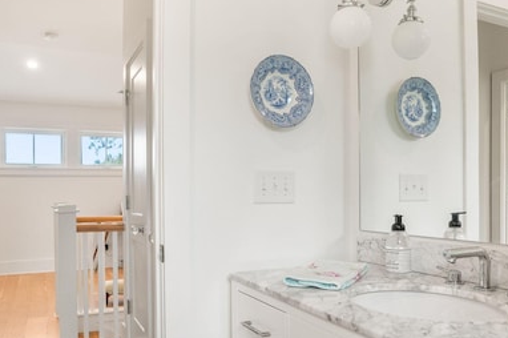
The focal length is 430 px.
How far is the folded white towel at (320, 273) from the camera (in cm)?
133.6
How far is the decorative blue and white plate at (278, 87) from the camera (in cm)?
161.2
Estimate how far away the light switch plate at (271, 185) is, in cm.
163.0
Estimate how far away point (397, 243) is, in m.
1.500
